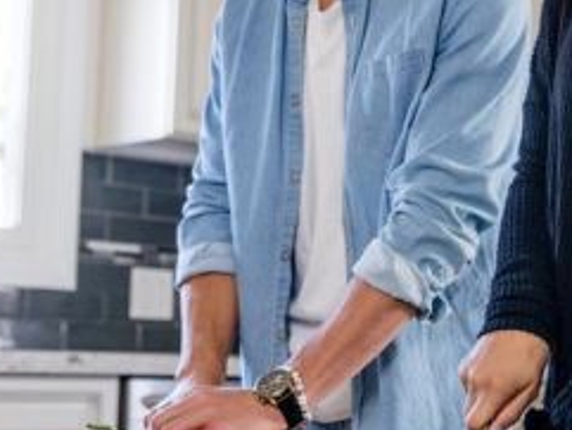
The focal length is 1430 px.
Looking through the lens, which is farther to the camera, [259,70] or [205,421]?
[259,70]

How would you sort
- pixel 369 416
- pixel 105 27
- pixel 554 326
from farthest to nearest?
1. pixel 105 27
2. pixel 369 416
3. pixel 554 326

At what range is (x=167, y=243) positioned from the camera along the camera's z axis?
4.15m

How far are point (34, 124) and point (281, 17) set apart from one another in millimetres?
2413

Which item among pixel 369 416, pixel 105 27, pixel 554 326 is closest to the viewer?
pixel 554 326

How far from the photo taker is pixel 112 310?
402 cm

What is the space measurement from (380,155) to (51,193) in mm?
2542

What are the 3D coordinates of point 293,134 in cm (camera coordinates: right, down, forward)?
(1, -9, 159)

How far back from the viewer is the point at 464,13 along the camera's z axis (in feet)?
4.92

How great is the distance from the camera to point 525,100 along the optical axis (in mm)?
1338

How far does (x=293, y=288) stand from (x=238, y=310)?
12 cm

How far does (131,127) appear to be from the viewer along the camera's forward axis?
3879 millimetres

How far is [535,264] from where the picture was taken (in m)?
1.22

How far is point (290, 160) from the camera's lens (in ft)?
5.18

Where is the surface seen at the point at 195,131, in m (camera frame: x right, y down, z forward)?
(-0.24, -0.22, 3.77)

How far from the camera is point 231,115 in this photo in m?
1.68

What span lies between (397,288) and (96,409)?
2.07m

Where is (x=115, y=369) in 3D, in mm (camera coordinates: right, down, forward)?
(-387, 349, 3309)

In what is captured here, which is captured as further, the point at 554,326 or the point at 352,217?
the point at 352,217

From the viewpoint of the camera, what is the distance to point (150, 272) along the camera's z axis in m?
4.09

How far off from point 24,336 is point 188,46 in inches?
34.3

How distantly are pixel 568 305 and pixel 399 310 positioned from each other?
22 cm
